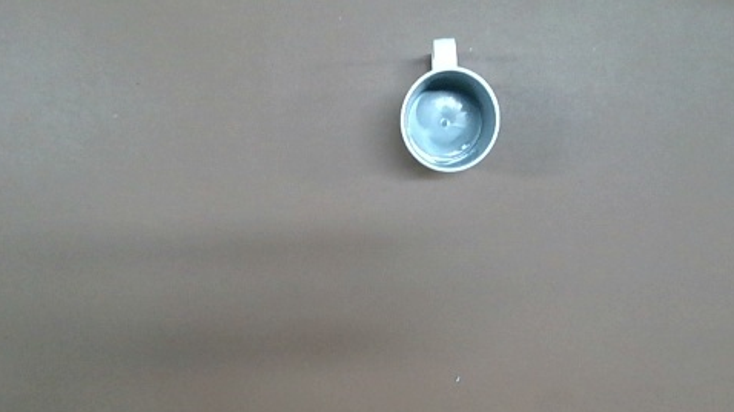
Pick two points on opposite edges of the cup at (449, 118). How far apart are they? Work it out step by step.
Physical size ≈ 9.7 cm
Endpoints: (425, 166), (474, 72)
Size in the image = √((474 - 425)² + (166 - 72)²) = 106 px
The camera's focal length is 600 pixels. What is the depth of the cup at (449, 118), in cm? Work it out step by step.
Distance = focal length · physical size / size in the image = 600 · 9.7 / 106 = 54.9 cm
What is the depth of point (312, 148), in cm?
58.7
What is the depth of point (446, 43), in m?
0.518
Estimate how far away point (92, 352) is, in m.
0.645
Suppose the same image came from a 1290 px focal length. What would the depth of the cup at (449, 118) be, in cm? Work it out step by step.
Distance = focal length · physical size / size in the image = 1290 · 9.7 / 106 = 118.0 cm
